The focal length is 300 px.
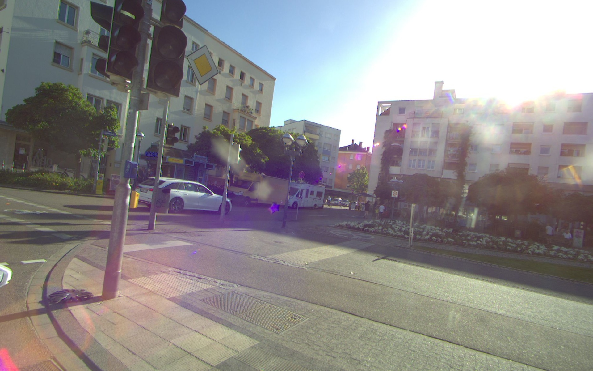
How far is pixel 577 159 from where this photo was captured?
130 ft

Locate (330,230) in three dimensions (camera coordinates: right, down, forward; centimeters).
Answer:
(146, 162, 1388)

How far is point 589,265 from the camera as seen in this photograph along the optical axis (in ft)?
40.4

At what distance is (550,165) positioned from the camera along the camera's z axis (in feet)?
134

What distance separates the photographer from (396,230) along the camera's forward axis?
1604 centimetres

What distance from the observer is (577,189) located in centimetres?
3948

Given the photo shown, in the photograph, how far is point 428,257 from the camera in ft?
32.7

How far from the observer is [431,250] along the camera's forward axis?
11.2 m

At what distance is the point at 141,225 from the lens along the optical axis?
30.8 feet

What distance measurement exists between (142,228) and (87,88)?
22.5 metres

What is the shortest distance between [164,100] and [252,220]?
39.7ft

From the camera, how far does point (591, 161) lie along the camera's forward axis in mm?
38909

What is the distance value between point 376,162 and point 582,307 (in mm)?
48106

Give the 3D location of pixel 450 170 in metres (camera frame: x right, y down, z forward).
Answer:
(23.34, -3.37, 46.62)

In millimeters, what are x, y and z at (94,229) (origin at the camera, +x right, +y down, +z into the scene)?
(-5130, 858, 7699)

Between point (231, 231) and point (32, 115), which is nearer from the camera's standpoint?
point (231, 231)

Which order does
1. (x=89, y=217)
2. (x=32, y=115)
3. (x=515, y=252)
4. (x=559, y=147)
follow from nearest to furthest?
(x=89, y=217), (x=515, y=252), (x=32, y=115), (x=559, y=147)

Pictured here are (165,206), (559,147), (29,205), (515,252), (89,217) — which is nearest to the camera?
(165,206)

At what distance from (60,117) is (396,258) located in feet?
58.0

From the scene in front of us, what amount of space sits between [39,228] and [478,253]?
1369cm

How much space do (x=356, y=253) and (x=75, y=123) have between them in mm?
16699

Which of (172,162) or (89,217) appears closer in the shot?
(89,217)
